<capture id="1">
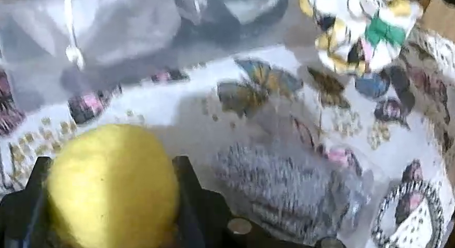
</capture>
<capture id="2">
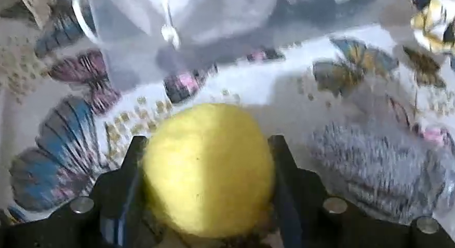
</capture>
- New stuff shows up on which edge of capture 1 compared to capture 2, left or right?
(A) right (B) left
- A
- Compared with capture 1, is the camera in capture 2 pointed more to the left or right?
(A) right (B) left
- B
